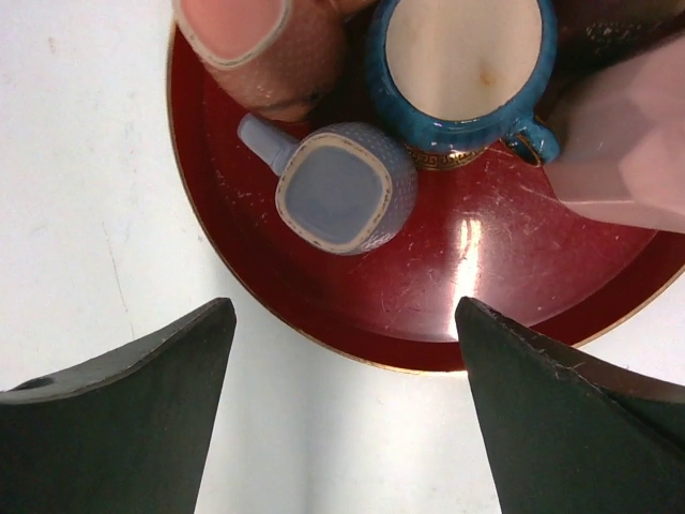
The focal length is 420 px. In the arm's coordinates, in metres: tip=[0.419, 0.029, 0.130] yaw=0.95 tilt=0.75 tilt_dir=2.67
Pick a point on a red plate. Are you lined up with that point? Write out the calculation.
Red plate: pixel (488, 235)
Going straight down, the gripper lands at: (369, 262)
Offset right in the image ≈ 0.069 m
Offset up in the image ≈ 0.017 m
Image right, in the arm's axes = (cos(yaw), sin(yaw)) = (cos(0.95), sin(0.95)) = (0.582, 0.813)
Image up, in the arm's axes = (-sin(yaw), cos(yaw)) = (-0.813, 0.582)
Move = offset right * image right + offset up * image up = 0.069 * (0.582, 0.813) + 0.017 * (-0.813, 0.582) = (0.026, 0.066) m
New position = tip + move = (0.419, 0.029) + (0.026, 0.066) = (0.445, 0.095) m
Length of the move = sqrt(0.026^2 + 0.066^2) = 0.071 m
Lined up (within 0.02 m)? 0.071 >= 0.02, so no
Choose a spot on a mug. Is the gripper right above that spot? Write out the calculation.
Mug: pixel (346, 192)
Going straight down, the gripper lands at: (369, 262)
Offset right in the image ≈ -0.001 m
Offset up in the image ≈ 0.041 m
Image right, in the arm's axes = (cos(yaw), sin(yaw)) = (cos(0.95), sin(0.95)) = (0.582, 0.813)
Image up, in the arm's axes = (-sin(yaw), cos(yaw)) = (-0.813, 0.582)
Move = offset right * image right + offset up * image up = -0.001 * (0.582, 0.813) + 0.041 * (-0.813, 0.582) = (-0.034, 0.023) m
New position = tip + move = (0.419, 0.029) + (-0.034, 0.023) = (0.385, 0.052) m
Length of the move = sqrt((-0.034)^2 + 0.023^2) = 0.041 m
Lined up (within 0.02 m)? 0.041 >= 0.02, so no
